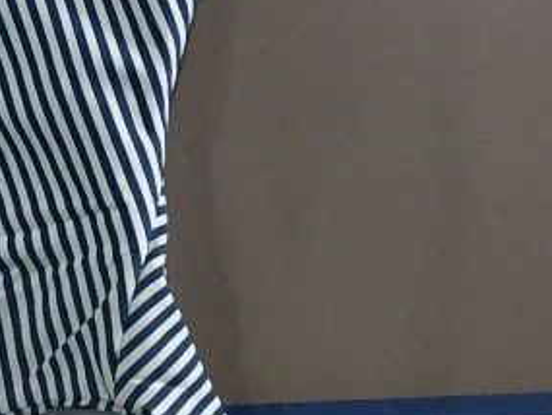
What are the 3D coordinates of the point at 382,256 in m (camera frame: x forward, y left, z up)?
(0.301, -0.035, -0.017)

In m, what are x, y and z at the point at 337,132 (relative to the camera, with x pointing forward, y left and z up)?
(0.304, -0.021, 0.025)

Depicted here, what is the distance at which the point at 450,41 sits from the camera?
0.305 meters

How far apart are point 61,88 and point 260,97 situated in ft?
0.219

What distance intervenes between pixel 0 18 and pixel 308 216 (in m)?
0.123

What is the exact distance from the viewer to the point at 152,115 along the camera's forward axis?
29.4cm

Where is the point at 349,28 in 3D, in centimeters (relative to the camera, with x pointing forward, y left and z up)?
(30.6, -2.5, 6.0)

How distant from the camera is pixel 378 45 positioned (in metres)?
0.305

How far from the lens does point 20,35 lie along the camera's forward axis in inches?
11.69

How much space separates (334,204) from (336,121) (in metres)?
0.028

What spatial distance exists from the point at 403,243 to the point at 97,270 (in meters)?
0.102

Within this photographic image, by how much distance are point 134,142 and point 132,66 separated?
0.083ft

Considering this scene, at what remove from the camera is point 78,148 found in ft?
0.952

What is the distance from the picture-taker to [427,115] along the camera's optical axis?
0.995 ft

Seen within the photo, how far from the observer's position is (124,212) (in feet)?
0.942

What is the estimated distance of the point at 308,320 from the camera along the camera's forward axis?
11.82 inches

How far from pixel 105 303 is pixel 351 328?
0.082 m

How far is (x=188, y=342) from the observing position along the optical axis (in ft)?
0.947
